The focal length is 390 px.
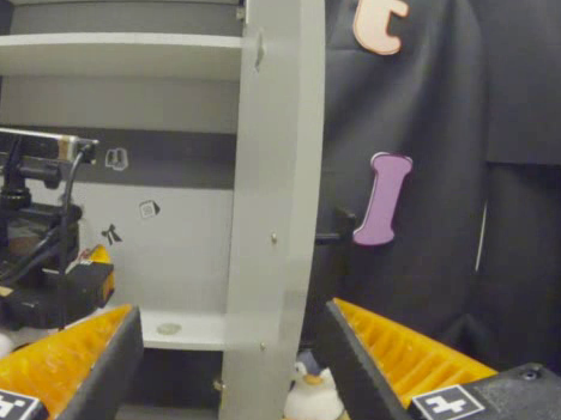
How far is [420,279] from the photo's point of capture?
3.856ft

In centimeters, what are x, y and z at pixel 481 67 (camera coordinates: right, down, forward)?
(66.2, -47.8, 103.0)

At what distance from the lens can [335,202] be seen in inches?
43.94

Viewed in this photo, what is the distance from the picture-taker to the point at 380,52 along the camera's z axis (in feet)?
3.385

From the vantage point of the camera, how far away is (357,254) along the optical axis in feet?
3.780

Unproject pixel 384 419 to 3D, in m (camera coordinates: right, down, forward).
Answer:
(0.029, 0.063, 0.085)

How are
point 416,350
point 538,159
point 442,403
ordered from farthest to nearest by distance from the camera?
1. point 538,159
2. point 416,350
3. point 442,403

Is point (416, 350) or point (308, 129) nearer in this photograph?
point (416, 350)

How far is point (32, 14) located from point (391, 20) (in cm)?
99.1

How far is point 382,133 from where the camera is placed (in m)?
1.083

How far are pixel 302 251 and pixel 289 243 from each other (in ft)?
0.034

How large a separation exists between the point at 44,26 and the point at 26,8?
71 mm

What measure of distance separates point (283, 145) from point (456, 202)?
40.69 inches

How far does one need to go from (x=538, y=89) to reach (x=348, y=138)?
59.8 cm

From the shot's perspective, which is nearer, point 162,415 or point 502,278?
point 162,415

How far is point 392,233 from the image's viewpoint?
114.4cm

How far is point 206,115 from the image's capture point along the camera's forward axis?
70.5cm

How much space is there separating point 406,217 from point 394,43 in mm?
594

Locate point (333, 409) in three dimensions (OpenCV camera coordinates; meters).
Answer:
(0.132, 0.496, 0.728)

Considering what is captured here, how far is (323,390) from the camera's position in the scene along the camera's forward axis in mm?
720

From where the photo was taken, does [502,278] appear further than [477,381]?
Yes

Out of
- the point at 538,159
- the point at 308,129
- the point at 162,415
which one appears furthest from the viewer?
the point at 538,159

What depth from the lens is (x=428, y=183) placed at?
1114 millimetres
